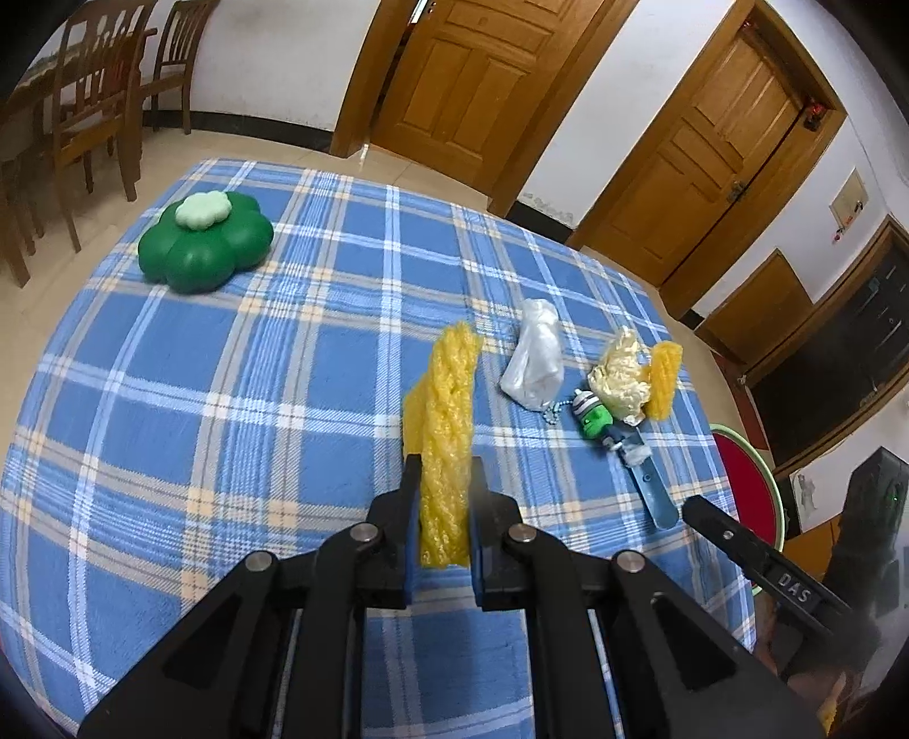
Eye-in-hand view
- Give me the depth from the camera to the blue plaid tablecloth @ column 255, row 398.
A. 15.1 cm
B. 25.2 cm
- A
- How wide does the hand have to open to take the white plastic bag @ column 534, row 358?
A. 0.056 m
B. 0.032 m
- B
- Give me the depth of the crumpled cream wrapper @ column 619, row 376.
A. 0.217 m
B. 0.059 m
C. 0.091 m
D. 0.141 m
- A
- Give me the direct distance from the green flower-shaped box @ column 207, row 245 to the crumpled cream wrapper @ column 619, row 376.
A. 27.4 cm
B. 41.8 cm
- A
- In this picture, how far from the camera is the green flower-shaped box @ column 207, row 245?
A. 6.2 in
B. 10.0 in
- A
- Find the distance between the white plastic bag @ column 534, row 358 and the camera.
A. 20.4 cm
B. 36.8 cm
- A
